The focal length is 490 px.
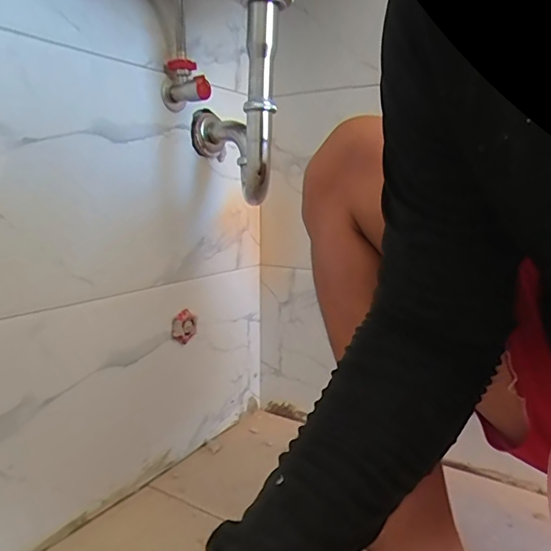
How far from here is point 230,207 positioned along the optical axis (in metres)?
0.821

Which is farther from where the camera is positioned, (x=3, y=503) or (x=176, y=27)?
(x=176, y=27)

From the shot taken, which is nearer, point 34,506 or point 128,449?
point 34,506

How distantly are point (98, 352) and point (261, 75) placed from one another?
40.4cm

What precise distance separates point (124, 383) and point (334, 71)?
22.16 inches

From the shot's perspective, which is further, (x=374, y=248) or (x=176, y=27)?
(x=176, y=27)

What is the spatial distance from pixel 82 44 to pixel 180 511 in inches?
24.35

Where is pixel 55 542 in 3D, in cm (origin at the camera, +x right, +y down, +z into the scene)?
(-27.0, 32.8, 62.0)

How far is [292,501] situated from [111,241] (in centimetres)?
46.9

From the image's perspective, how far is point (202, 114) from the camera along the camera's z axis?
2.387 feet

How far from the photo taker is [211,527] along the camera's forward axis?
2.091 feet

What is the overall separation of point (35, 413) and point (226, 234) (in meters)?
0.388

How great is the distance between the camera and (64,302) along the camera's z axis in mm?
600

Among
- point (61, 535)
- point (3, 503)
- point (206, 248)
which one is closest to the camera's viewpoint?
point (3, 503)

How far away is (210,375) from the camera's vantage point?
2.751ft

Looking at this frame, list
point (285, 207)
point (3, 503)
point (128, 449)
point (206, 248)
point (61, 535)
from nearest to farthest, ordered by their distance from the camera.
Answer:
point (3, 503) < point (61, 535) < point (128, 449) < point (206, 248) < point (285, 207)

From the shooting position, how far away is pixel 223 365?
863mm

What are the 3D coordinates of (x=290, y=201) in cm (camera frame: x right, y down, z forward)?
(2.7, -13.1, 86.8)

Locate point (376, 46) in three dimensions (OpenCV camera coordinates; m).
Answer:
(0.160, -0.362, 0.773)

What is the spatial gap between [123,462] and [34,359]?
0.217m

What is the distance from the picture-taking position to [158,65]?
64.6 centimetres

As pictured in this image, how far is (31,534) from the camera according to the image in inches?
23.32

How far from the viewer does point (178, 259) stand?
736 mm
